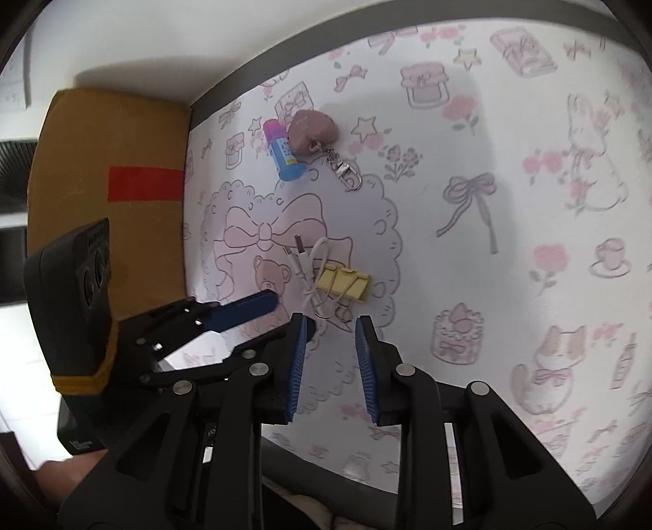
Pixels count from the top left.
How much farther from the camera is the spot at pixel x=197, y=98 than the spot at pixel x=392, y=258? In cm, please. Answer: ~10 cm
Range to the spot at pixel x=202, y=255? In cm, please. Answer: ~26 cm
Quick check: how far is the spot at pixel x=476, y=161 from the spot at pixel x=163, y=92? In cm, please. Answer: ~33 cm
